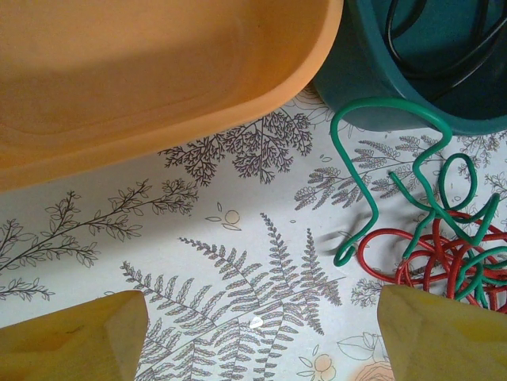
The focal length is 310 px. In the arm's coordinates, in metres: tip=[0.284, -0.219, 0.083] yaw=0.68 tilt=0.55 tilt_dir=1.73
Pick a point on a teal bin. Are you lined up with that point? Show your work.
Teal bin: at (380, 87)
Going straight down, the gripper lands at: (223, 261)
Error right in the image ≈ 0.045 m
Error up in the image ≈ 0.070 m
Image right, in the arm's axes = (cos(yaw), sin(yaw)) = (cos(0.68), sin(0.68)) = (0.778, 0.629)
Image up, in the arm's axes = (-sin(yaw), cos(yaw)) = (-0.629, 0.778)
Move = error right × image right + error up × image up = 0.045 × (0.778, 0.629) + 0.070 × (-0.629, 0.778) = (-0.009, 0.083) m
New position = tip + move = (0.284, -0.219) + (-0.009, 0.083) = (0.275, -0.136) m
Distance to move = √((-0.009)² + 0.083²) = 0.083 m
Lined up (within 0.02 m)? 0.083 ≥ 0.02, so no
